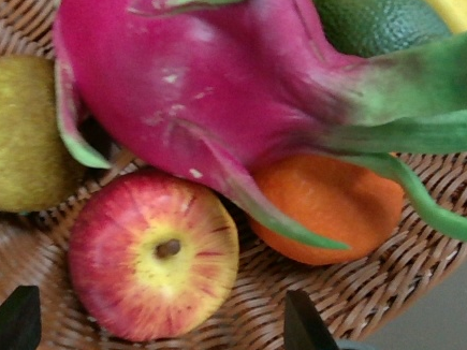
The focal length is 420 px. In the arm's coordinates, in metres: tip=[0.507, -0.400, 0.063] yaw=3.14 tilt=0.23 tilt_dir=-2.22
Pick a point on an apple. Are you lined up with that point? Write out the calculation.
Apple: pixel (154, 256)
Spot straight below the gripper: (162, 314)
Offset right in the image ≈ -0.004 m
Offset up in the image ≈ 0.023 m
Image right, in the arm's axes = (cos(yaw), sin(yaw)) = (cos(3.14), sin(3.14)) = (-1.000, 0.002)
Image up, in the arm's axes = (-sin(yaw), cos(yaw)) = (-0.002, -1.000)
Move = offset right × image right + offset up × image up = -0.004 × (-1.000, 0.002) + 0.023 × (-0.002, -1.000) = (0.004, -0.023) m
Target = tip + move = (0.507, -0.400) + (0.004, -0.023) = (0.511, -0.423) m
Distance to move = √(0.004² + (-0.023)²) = 0.023 m
Lined up (within 0.02 m)? 0.023 ≥ 0.02, so no
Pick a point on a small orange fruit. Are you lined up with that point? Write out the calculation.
Small orange fruit: pixel (332, 206)
Spot straight below the gripper: (162, 314)
Offset right in the image ≈ 0.068 m
Offset up in the image ≈ 0.041 m
Image right, in the arm's axes = (cos(yaw), sin(yaw)) = (cos(3.14), sin(3.14)) = (-1.000, 0.002)
Image up, in the arm's axes = (-sin(yaw), cos(yaw)) = (-0.002, -1.000)
Move = offset right × image right + offset up × image up = 0.068 × (-1.000, 0.002) + 0.041 × (-0.002, -1.000) = (-0.068, -0.041) m
Target = tip + move = (0.507, -0.400) + (-0.068, -0.041) = (0.439, -0.441) m
Distance to move = √((-0.068)² + (-0.041)²) = 0.079 m
Lined up (within 0.02 m)? 0.079 ≥ 0.02, so no
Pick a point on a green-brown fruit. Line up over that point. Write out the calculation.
Green-brown fruit: pixel (13, 132)
Spot straight below the gripper: (162, 314)
Offset right in the image ≈ -0.058 m
Offset up in the image ≈ 0.072 m
Image right, in the arm's axes = (cos(yaw), sin(yaw)) = (cos(3.14), sin(3.14)) = (-1.000, 0.002)
Image up, in the arm's axes = (-sin(yaw), cos(yaw)) = (-0.002, -1.000)
Move = offset right × image right + offset up × image up = -0.058 × (-1.000, 0.002) + 0.072 × (-0.002, -1.000) = (0.058, -0.072) m
Target = tip + move = (0.507, -0.400) + (0.058, -0.072) = (0.565, -0.472) m
Distance to move = √(0.058² + (-0.072)²) = 0.092 m
Lined up before the move (within 0.02 m)? 0.092 ≥ 0.02, so no
